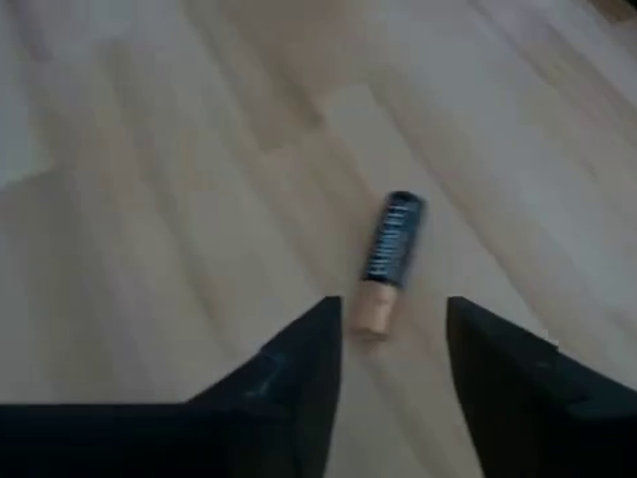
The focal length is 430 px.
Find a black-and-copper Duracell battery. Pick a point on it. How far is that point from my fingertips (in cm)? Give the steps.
Where the fingertips would meet: at (392, 315), depth ≈ 10.9 cm
Black-and-copper Duracell battery: at (394, 238), depth ≈ 14.0 cm
Forward = object depth - fingertip depth = 14.0 - 10.9 = 3.1 cm
Right of the fingertips ≈ 0.4 cm
Down from the fingertips ≈ -2.0 cm
Total distance = √(forward² + right² + down²) = √(3.1² + 0.4² + (-2.0)²) = 3.7 cm
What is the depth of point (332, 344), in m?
0.09
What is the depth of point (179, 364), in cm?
13.3
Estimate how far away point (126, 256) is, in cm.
14.5
